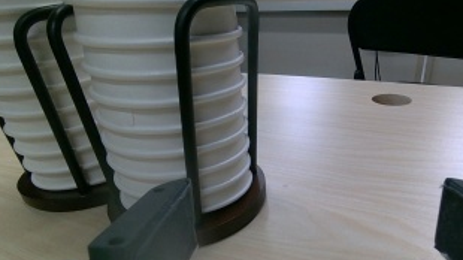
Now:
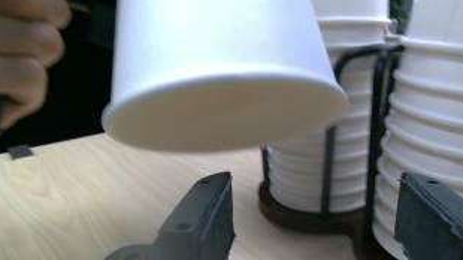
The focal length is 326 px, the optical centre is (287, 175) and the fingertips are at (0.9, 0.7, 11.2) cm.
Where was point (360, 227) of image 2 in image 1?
[115, 194]
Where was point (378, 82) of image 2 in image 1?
[57, 48]
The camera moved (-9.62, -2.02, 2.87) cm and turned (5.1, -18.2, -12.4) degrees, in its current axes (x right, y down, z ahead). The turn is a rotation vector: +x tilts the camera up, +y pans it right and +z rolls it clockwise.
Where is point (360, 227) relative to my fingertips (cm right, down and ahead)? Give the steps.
Match in image 1: (115, 194)
Lens distortion: small
Without the rotation = (115, 194) rotated by (-5.1, 18.2, 12.4) degrees = (228, 197)
Shift in x = 228 - 360 = -132 px
Pixels from centre = 228 - 287 = -59 px
Depth = (focal length * move right - pixels from centre * move ahead) / shift = (326 * (-9.62) - (-59) * 2.87) / (-132) = (-3136.12 - (-169.33)) / (-132) = -2966.79 / (-132) = 22.5 cm
Right of the camera = (x - centre x) * depth / focal length = (360 - 287) * 22.5 / 326 = 5.0 cm
Down from the camera = (y - centre y) * depth / focal length = (227 - 175) * 22.5 / 326 = 3.6 cm
Offset = (right, down, depth) - fingertips = (5.0, 3.6, 22.5) - (0.9, 0.7, 11.2) = (4.1, 2.9, 11.3) cm
If I closed now, would that point be between the fingertips? no
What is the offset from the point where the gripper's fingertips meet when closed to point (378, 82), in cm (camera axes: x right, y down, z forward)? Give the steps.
Match in image 1: (57, 48)
Lens distortion: small
Without the rotation = (57, 48) rotated by (-5.1, 18.2, 12.4) degrees = (214, 66)
Shift in x = 214 - 378 = -164 px
Pixels from centre = 214 - 287 = -73 px
Depth = (focal length * move right - pixels from centre * move ahead) / shift = (326 * (-9.62) - (-73) * 2.87) / (-164) = (-3136.12 - (-209.51)) / (-164) = -2926.61 / (-164) = 17.8 cm
Right of the camera = (x - centre x) * depth / focal length = (378 - 287) * 17.8 / 326 = 5.0 cm
Down from the camera = (y - centre y) * depth / focal length = (82 - 175) * 17.8 / 326 = -5.1 cm
Offset = (right, down, depth) - fingertips = (5.0, -5.1, 17.8) - (0.9, 0.7, 11.2) = (4.1, -5.8, 6.6) cm
If I closed now, would that point be between the fingertips? no
